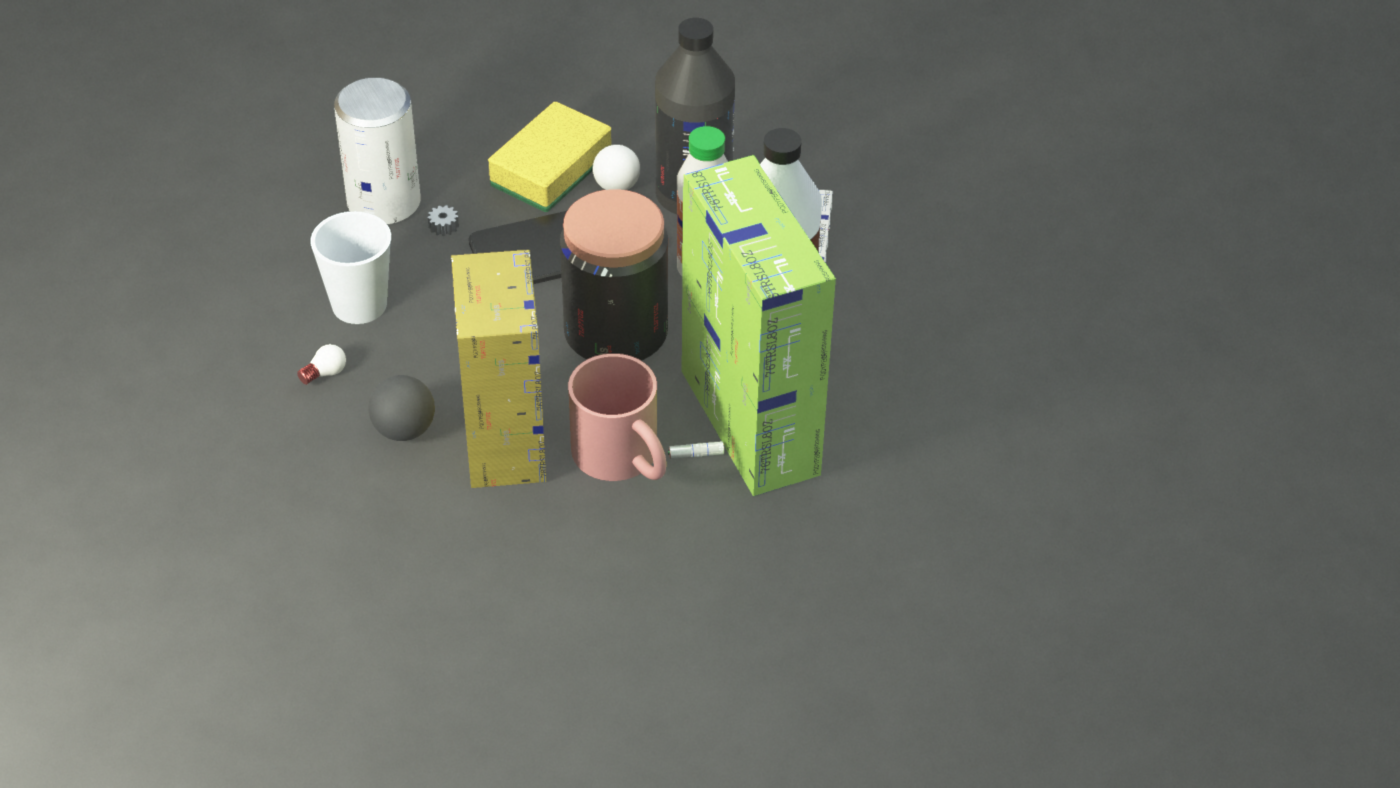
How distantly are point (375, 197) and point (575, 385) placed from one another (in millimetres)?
314

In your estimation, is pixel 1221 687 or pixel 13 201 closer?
pixel 1221 687

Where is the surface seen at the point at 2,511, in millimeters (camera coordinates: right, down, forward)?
(-555, 94, 1853)

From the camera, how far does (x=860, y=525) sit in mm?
1854

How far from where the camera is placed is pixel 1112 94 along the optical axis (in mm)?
2226

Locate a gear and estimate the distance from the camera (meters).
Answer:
(443, 220), 2.075 meters

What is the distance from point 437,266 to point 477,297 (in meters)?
0.28

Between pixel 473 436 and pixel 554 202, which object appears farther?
pixel 554 202

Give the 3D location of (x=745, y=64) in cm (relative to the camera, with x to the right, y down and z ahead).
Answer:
(4.4, -31.8, 225.1)

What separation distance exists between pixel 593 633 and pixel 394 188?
49.6 cm

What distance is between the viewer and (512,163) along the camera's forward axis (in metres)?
2.10

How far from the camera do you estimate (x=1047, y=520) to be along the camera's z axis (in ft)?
6.10

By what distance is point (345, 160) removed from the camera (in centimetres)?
204.3

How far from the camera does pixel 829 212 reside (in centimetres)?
206.6

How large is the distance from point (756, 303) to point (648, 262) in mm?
194

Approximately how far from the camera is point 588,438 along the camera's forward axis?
1.85 metres

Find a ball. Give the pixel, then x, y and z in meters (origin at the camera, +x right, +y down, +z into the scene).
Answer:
[616, 168], at (-0.075, -0.202, 2.090)

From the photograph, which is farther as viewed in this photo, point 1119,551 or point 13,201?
point 13,201

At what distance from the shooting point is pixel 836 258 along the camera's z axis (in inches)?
81.31
